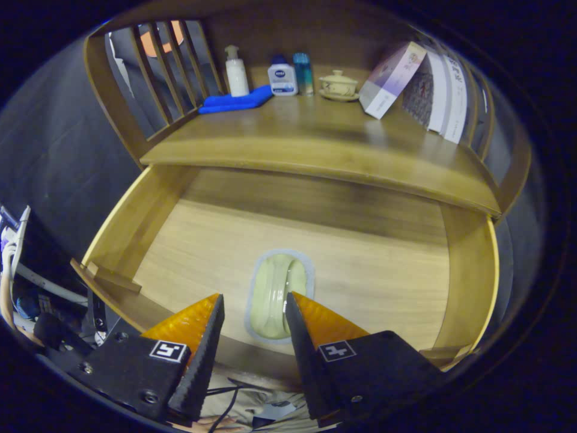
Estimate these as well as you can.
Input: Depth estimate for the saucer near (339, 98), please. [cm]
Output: Somewhere near 31.9 centimeters.
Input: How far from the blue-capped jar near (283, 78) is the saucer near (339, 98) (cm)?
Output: It comes to 13.8 centimeters.
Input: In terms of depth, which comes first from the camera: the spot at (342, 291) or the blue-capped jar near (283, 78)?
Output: The spot at (342, 291), it seems.
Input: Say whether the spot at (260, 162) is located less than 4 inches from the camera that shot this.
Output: no
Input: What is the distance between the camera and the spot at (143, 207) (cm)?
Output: The camera is 25.7 centimeters from the spot at (143, 207).
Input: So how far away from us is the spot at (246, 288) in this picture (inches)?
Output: Around 9.5 inches.
